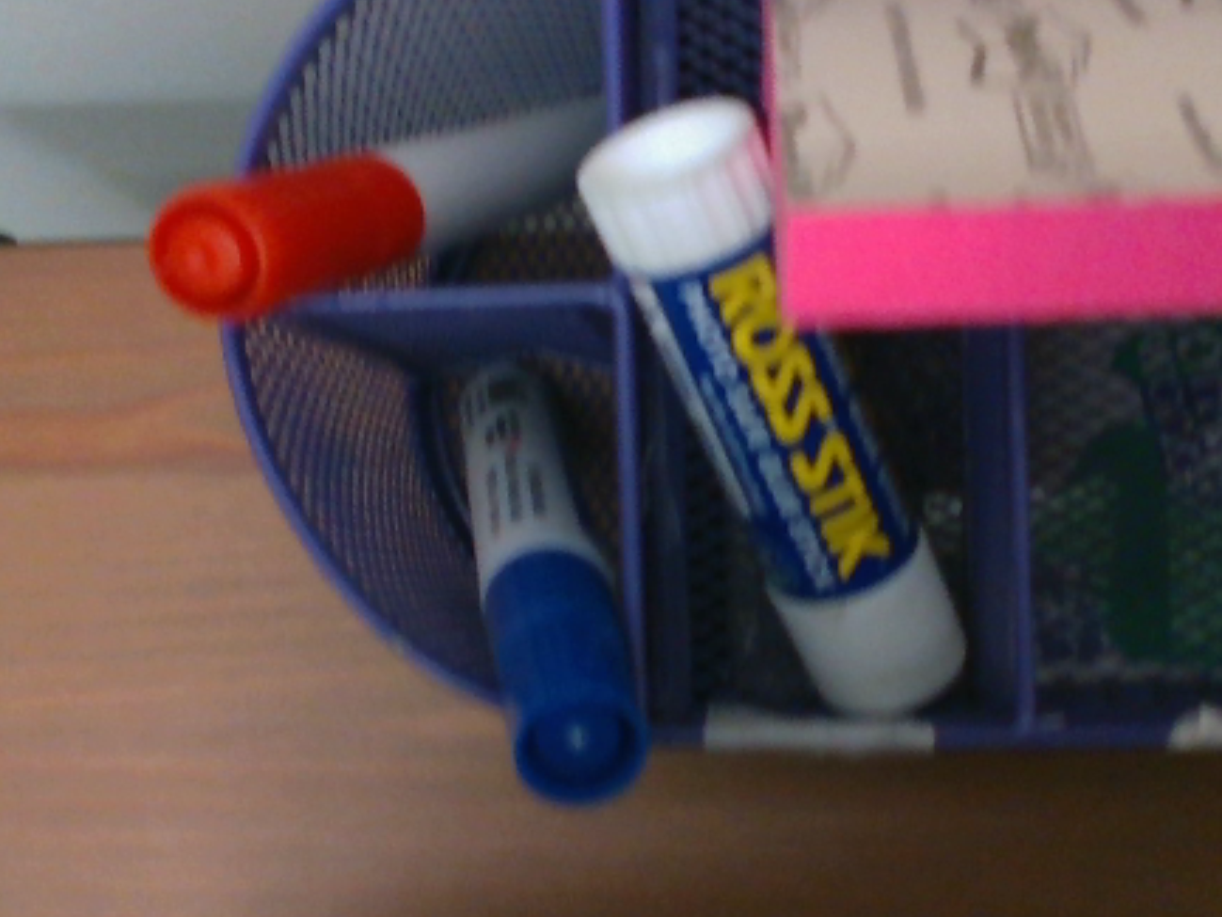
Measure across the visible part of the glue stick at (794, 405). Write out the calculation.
Real size: about 1.8 cm
Opposite edges: (704, 444), (847, 383)
Size in pixels = sqrt((847 - 704)^2 + (444 - 383)^2) = 155 px
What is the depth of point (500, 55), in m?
0.242
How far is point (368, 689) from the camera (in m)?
0.301
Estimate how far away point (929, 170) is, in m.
0.153
